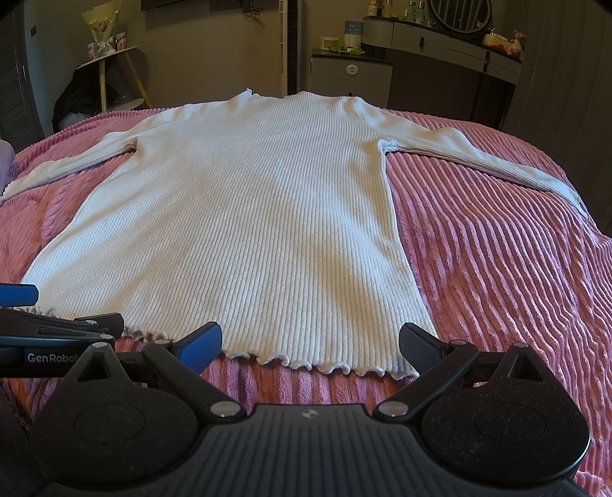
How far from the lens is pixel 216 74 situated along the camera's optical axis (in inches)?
61.76

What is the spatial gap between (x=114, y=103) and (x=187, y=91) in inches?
22.02

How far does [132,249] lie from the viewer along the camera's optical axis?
261 mm

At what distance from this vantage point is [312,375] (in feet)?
0.666

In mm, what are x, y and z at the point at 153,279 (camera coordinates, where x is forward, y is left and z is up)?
(241, 146, -18)

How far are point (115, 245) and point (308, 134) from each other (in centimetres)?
33.2

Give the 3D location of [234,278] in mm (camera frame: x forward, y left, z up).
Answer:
(246, 66, -16)

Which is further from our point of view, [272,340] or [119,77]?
[119,77]

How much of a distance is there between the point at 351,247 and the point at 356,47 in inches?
63.19

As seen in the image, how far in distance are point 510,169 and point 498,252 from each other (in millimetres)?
283

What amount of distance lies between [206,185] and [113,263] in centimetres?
14.9

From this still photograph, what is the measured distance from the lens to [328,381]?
20.0 cm

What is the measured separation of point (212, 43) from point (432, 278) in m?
1.983

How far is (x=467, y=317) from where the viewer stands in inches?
9.10

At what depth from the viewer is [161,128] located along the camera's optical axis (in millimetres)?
439

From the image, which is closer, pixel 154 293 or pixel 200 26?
pixel 154 293

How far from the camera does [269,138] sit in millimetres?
422

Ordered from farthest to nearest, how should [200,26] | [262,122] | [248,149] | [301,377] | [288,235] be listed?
[200,26] > [262,122] > [248,149] > [288,235] > [301,377]

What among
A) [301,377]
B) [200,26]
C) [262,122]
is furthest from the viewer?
[200,26]

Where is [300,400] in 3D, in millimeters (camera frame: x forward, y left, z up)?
(192, 6, -103)

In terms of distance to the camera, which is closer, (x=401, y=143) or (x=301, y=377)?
(x=301, y=377)

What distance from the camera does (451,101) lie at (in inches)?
62.51

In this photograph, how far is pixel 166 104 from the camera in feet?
5.540
